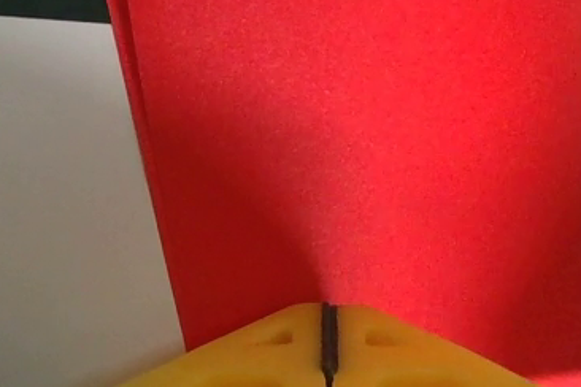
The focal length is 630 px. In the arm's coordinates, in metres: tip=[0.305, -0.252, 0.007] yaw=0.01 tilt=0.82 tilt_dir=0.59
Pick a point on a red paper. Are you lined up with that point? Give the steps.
Red paper: at (351, 16)
Going straight down, the gripper lands at: (314, 330)
Gap right in the picture ≈ 0.000 m
Gap up in the picture ≈ 0.048 m
Picture right, in the arm's axes = (cos(yaw), sin(yaw)) = (cos(0.01), sin(0.01)) = (1.000, 0.010)
Picture up, in the arm's axes = (-sin(yaw), cos(yaw)) = (-0.010, 1.000)
Move = gap right × picture right + gap up × picture up = 0.000 × (1.000, 0.010) + 0.048 × (-0.010, 1.000) = (0.000, 0.048) m
Goal = tip + move = (0.305, -0.252) + (0.000, 0.048) = (0.305, -0.204) m
Distance to move = √(0.000² + 0.048²) = 0.048 m
Lined up (within 0.02 m)? 0.048 ≥ 0.02, so no
